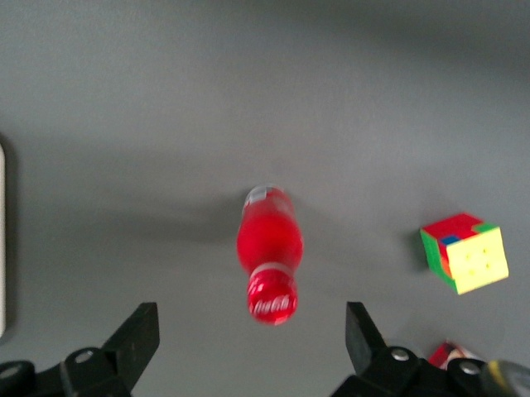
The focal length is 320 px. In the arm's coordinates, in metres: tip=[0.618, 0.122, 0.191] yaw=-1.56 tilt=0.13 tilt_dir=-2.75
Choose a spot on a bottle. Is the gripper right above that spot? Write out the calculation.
Bottle: pixel (270, 252)
Where the gripper would land: (249, 270)
Gap right in the picture ≈ 0.013 m
Gap up in the picture ≈ 0.005 m
Picture right, in the arm's axes = (cos(yaw), sin(yaw)) = (cos(-1.56), sin(-1.56)) = (0.011, -1.000)
Picture up, in the arm's axes = (-sin(yaw), cos(yaw)) = (1.000, 0.011)
Move = gap right × picture right + gap up × picture up = 0.013 × (0.011, -1.000) + 0.005 × (1.000, 0.011) = (0.005, -0.013) m
New position = tip + move = (0.618, 0.122) + (0.005, -0.013) = (0.623, 0.109) m
Distance to move = √(0.005² + (-0.013)²) = 0.014 m
Lined up (within 0.02 m)? 0.014 < 0.02, so yes
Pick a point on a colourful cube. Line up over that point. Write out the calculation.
Colourful cube: pixel (464, 252)
Where the gripper would land: (249, 270)
Gap right in the picture ≈ 0.215 m
Gap up in the picture ≈ -0.048 m, ignoring height (the point only appears above the landing spot because of the viewpoint)
Picture right, in the arm's axes = (cos(yaw), sin(yaw)) = (cos(-1.56), sin(-1.56)) = (0.011, -1.000)
Picture up, in the arm's axes = (-sin(yaw), cos(yaw)) = (1.000, 0.011)
Move = gap right × picture right + gap up × picture up = 0.215 × (0.011, -1.000) + (-0.048) × (1.000, 0.011) = (-0.046, -0.216) m
New position = tip + move = (0.618, 0.122) + (-0.046, -0.216) = (0.572, -0.094) m
Distance to move = √((-0.046)² + (-0.216)²) = 0.221 m
Lined up to begin with (within 0.02 m)? 0.221 ≥ 0.02, so no
